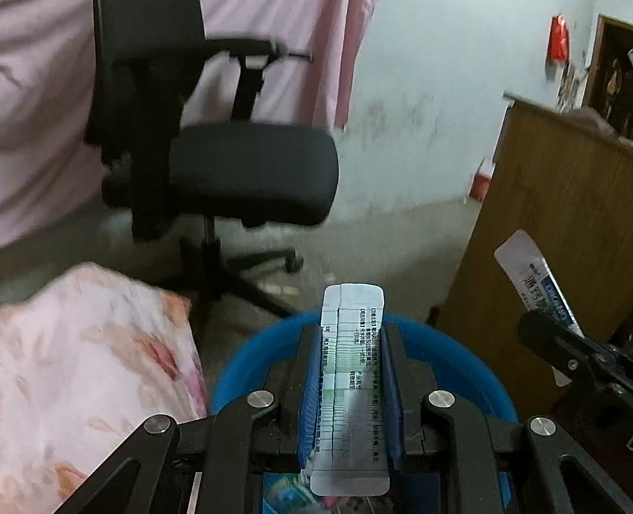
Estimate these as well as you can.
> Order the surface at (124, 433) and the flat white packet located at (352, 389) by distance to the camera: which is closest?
The flat white packet located at (352, 389) is nearer the lens.
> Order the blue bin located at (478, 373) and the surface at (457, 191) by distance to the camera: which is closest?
The blue bin located at (478, 373), I think.
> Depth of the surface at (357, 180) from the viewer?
That's 1.427 m.
